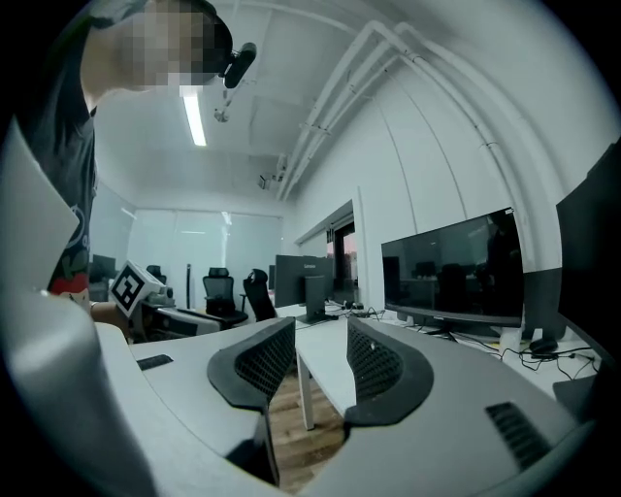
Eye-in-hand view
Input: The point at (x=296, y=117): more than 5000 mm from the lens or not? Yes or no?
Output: No
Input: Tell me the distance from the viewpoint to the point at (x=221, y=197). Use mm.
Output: 2900
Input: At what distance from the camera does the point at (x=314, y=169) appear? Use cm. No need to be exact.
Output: 248
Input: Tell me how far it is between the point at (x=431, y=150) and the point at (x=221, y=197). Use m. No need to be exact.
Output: 3.68
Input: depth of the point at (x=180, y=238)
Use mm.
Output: 2419
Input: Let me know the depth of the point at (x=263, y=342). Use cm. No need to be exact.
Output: 6
